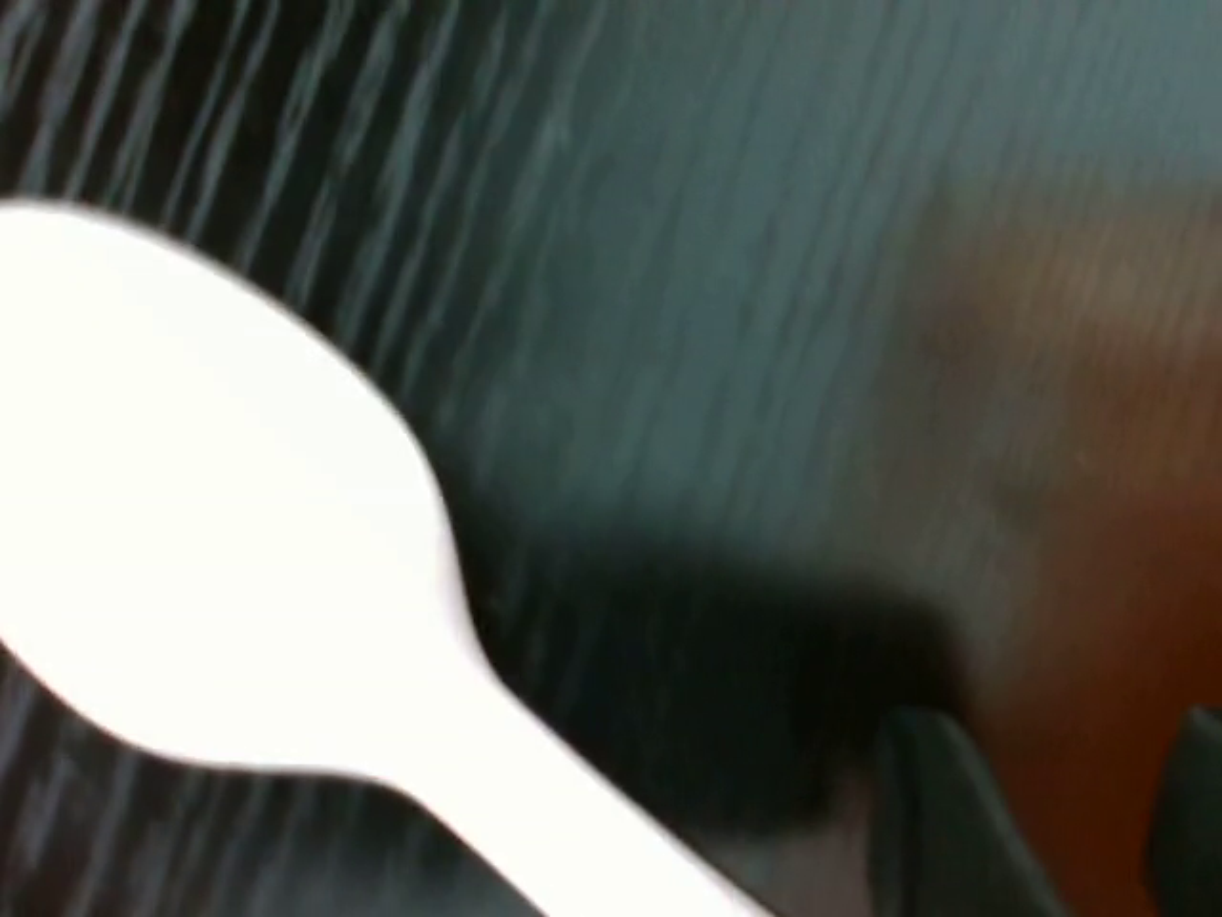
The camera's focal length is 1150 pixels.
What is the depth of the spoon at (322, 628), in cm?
10.6
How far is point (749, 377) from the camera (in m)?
0.125
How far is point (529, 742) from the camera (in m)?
0.121
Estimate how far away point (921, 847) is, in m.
0.090
